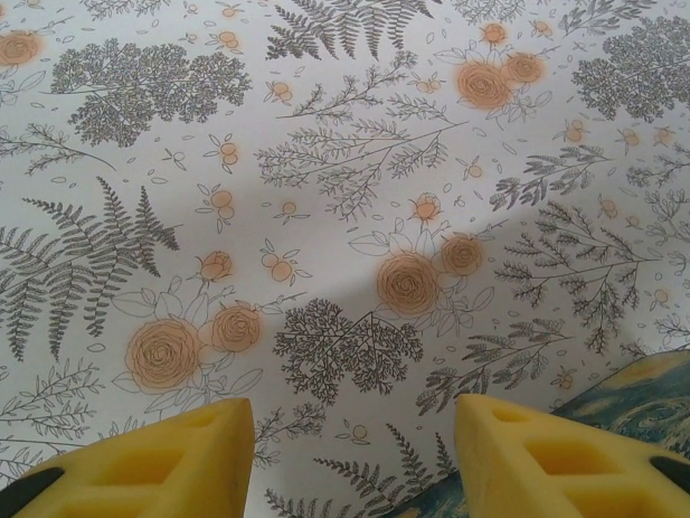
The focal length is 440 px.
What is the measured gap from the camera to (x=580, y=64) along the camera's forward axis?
351 millimetres

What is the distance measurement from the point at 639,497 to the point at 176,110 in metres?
0.313

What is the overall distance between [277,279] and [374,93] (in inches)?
6.17

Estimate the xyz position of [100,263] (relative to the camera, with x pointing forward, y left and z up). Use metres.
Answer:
(0.255, 0.144, -0.003)

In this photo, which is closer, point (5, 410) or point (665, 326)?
point (5, 410)

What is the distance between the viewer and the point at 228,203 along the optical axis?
27.6 cm

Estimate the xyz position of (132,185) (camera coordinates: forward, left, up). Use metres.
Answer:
(0.273, 0.134, 0.047)

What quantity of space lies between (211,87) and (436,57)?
172 mm

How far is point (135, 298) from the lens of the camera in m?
0.251

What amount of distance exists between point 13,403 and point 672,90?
50.8 cm

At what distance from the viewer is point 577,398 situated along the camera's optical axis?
25.6cm

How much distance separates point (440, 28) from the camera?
0.347 m

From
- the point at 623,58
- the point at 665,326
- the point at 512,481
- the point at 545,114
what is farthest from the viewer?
the point at 623,58

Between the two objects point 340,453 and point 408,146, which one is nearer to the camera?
point 340,453

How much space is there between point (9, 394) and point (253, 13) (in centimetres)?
29.8

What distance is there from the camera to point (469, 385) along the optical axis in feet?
0.837

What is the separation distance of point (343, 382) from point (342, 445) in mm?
34

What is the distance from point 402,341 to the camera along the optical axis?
259mm

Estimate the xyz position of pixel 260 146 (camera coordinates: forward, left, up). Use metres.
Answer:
(0.293, 0.057, 0.076)

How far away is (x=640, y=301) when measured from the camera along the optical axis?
0.285 meters

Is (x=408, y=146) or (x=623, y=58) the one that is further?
(x=623, y=58)

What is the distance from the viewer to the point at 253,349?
0.248m

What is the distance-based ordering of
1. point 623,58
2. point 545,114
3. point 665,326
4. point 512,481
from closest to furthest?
point 512,481
point 665,326
point 545,114
point 623,58
